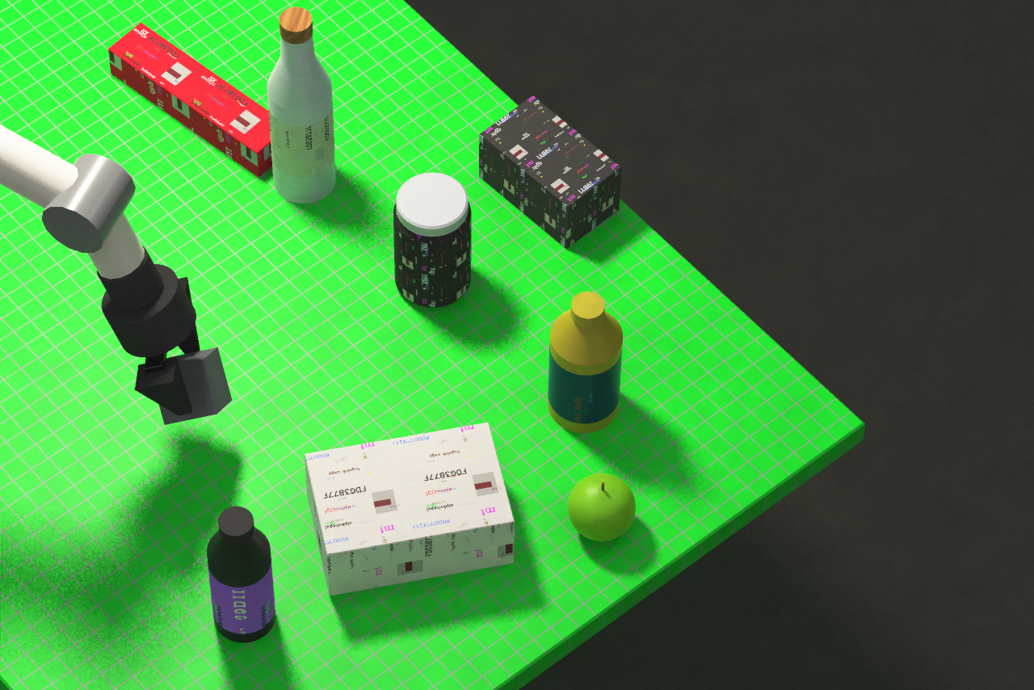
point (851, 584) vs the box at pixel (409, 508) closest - The box at pixel (409, 508).
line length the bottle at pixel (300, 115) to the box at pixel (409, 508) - 1.3 feet.
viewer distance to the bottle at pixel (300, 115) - 10.8 feet.
